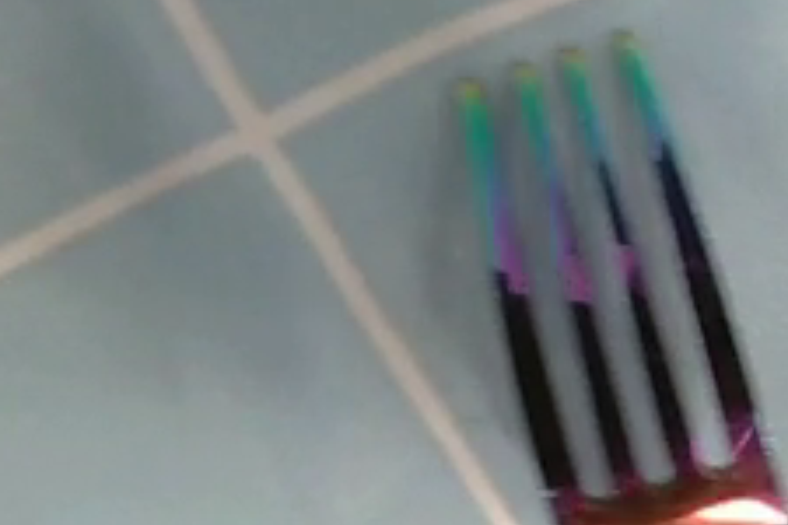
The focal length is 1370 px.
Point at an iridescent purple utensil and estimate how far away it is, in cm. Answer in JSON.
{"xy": [653, 491], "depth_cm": 15.6}
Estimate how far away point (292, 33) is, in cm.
14.5
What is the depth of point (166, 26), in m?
0.14
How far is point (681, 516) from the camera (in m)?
0.16
